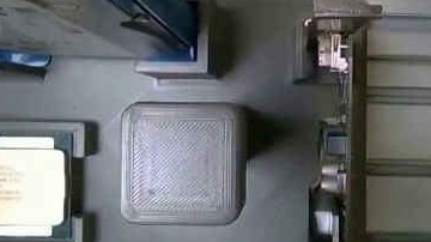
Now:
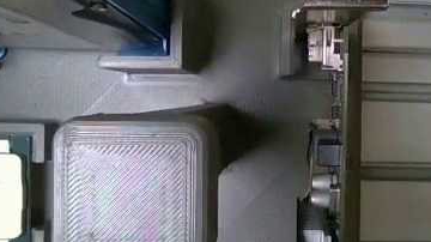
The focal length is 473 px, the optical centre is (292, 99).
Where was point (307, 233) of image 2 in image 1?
[317, 213]
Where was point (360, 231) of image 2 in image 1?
[366, 223]
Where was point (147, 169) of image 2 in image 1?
[194, 141]
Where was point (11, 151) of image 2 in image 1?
[55, 147]
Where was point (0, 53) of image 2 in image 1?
[45, 61]
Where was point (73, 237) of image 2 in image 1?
[137, 193]
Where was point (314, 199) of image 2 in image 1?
[323, 185]
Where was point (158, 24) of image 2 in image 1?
[187, 34]
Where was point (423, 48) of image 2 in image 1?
[422, 56]
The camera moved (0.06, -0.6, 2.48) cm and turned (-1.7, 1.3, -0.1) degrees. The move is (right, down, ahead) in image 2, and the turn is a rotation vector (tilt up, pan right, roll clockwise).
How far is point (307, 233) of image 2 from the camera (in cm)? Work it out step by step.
Match in image 1: (317, 213)
Lens distortion: small
Without the rotation = (317, 213) rotated by (1.7, -1.3, 0.1) degrees = (306, 198)
Parallax in y = 198 - 233 = -35 px
Pixels from centre = 198 - 99 = 99 px
Depth = (focal length * move down - pixels from centre * move ahead) / parallax = (473 * (-0.6) - 99 * 2.48) / (-35) = (-283.8 - 245.52) / (-35) = -529.32 / (-35) = 15.1 cm
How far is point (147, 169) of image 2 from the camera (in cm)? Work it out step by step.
Match in image 1: (194, 141)
Lens distortion: small
Without the rotation = (194, 141) rotated by (1.7, -1.3, 0.1) degrees = (183, 127)
Parallax in y = 127 - 169 = -42 px
Pixels from centre = 127 - 99 = 28 px
Depth = (focal length * move down - pixels from centre * move ahead) / parallax = (473 * (-0.6) - 28 * 2.48) / (-42) = (-283.8 - 69.44) / (-42) = -353.24 / (-42) = 8.4 cm
